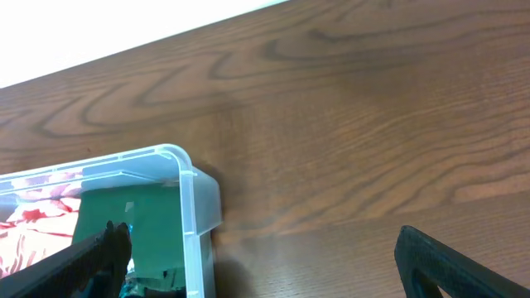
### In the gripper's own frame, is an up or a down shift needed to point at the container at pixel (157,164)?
down

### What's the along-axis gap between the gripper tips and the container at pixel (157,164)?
18.9 centimetres

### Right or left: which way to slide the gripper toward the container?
left

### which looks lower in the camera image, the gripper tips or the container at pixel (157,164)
the gripper tips

